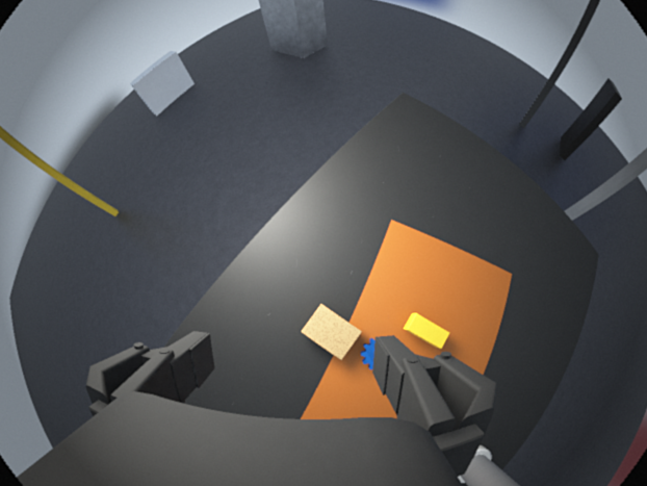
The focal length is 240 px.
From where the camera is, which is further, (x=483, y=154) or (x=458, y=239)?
(x=483, y=154)

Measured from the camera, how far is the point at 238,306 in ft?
1.393

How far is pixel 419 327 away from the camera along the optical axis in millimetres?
360

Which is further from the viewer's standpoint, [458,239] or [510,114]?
[510,114]

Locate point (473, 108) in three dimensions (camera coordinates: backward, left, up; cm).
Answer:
(-163.1, -136.4, 121.2)

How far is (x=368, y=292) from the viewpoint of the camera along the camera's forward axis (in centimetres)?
41.3

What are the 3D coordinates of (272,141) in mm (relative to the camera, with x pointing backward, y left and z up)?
(-1632, 379, 753)

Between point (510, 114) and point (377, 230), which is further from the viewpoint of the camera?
point (510, 114)

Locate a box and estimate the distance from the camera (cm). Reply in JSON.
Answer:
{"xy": [331, 332], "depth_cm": 37.3}

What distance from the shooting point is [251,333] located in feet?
1.336

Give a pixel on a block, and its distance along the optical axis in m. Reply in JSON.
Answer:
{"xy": [426, 330], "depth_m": 0.357}

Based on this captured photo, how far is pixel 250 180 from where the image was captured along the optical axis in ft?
5.038

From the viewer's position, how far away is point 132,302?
52.57 inches

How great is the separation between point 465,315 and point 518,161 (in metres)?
1.886

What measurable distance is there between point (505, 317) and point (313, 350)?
386 mm

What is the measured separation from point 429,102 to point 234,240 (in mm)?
1893

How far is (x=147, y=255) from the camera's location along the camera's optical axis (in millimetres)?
1438

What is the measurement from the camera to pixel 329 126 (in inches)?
64.22

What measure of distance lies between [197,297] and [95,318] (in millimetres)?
1220
